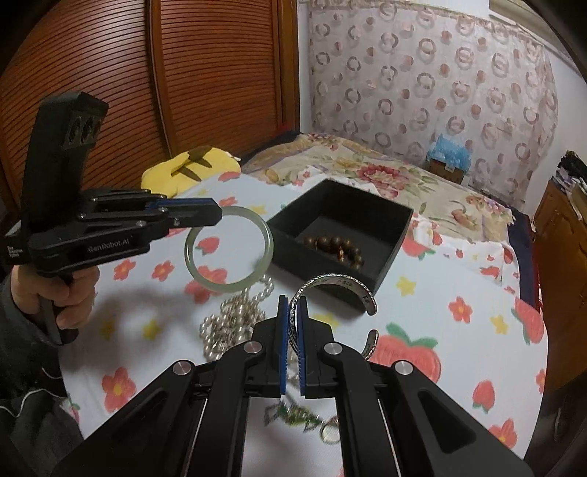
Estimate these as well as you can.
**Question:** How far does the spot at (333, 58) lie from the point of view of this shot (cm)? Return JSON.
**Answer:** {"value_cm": 149.8}

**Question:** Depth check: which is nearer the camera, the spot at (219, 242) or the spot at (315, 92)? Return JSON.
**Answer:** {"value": "spot at (219, 242)"}

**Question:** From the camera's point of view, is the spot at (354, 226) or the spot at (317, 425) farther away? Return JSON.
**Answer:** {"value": "spot at (354, 226)"}

